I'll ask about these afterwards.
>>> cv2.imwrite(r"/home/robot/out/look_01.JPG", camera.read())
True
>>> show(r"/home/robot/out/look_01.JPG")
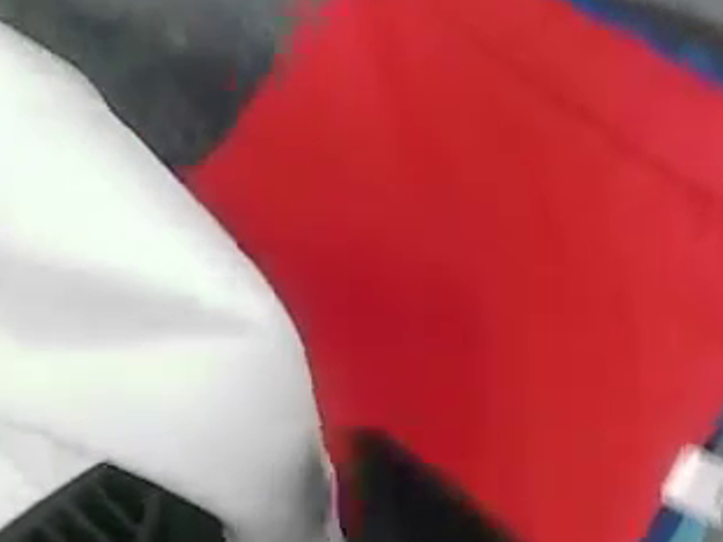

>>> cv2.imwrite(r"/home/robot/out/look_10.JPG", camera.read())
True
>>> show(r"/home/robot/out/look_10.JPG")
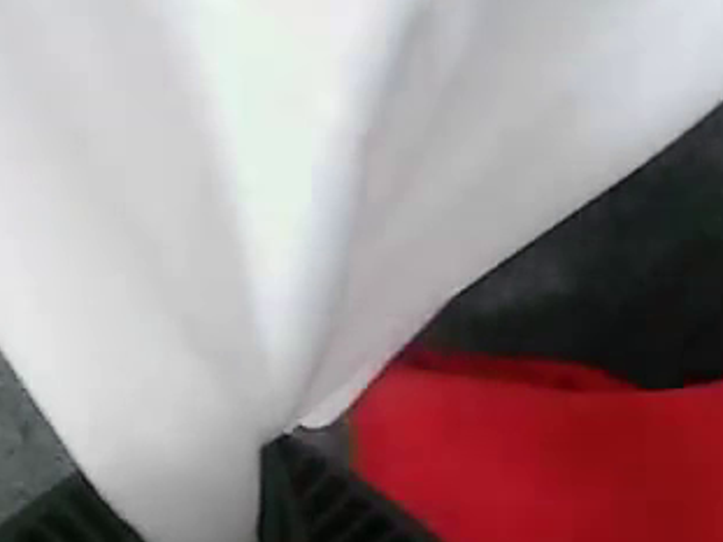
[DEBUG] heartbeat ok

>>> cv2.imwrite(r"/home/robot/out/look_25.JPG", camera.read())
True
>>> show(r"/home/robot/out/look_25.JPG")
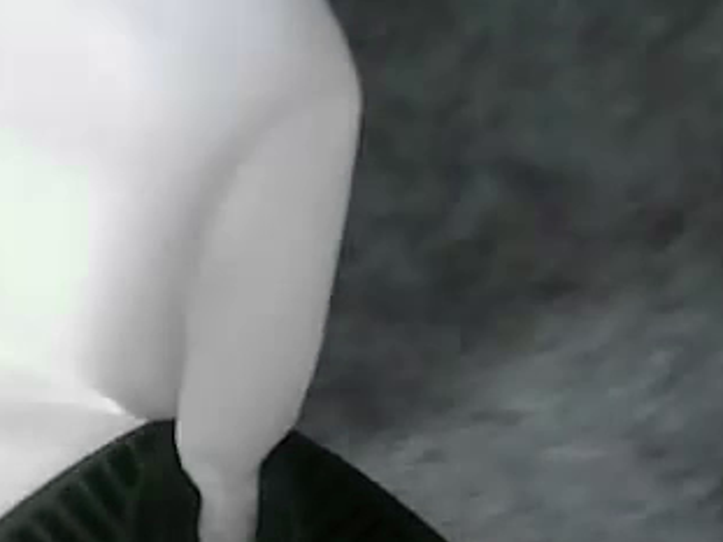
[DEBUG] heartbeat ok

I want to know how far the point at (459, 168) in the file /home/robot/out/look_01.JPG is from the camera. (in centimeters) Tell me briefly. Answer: About 27.9 cm.
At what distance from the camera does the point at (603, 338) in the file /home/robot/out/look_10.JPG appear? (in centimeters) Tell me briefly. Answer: Its depth is about 18.6 cm.
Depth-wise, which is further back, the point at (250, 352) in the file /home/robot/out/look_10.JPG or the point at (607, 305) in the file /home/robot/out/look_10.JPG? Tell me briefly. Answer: The point at (607, 305) in the file /home/robot/out/look_10.JPG lies farther out.
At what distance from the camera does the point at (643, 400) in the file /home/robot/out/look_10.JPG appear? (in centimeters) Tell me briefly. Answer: Roughly 14.4 cm from the viewpoint.
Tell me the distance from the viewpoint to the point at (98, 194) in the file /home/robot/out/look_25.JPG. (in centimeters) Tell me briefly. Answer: It's 11.7 cm away.
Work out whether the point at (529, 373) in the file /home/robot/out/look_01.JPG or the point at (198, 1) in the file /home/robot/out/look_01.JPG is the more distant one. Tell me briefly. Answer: The point at (198, 1) in the file /home/robot/out/look_01.JPG is more distant.
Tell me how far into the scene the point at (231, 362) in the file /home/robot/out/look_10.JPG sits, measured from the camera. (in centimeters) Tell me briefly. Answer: 12.9 cm, roughly.
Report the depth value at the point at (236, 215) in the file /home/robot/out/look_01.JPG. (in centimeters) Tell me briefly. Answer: Estimated at 26.9 cm.
